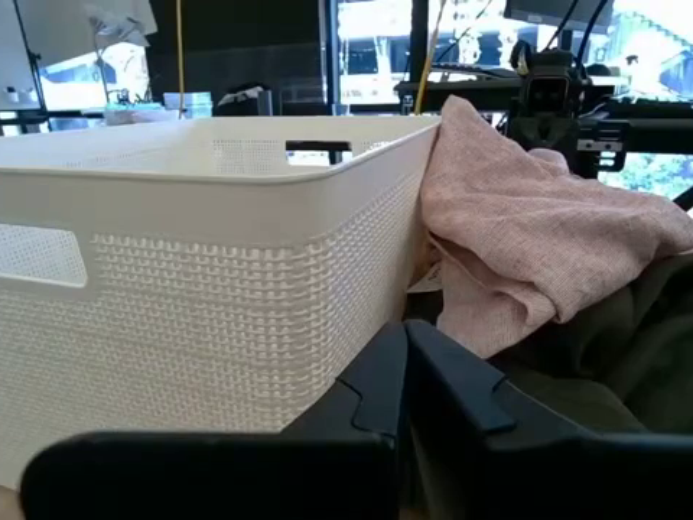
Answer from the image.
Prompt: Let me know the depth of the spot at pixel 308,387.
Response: 19.9cm

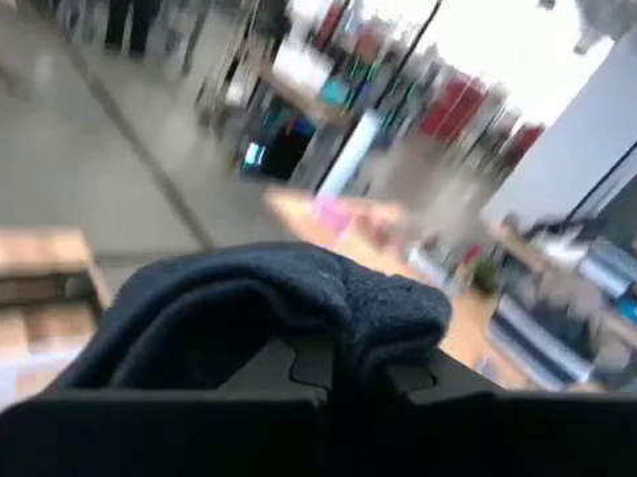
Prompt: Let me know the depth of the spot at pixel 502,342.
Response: 112.6cm

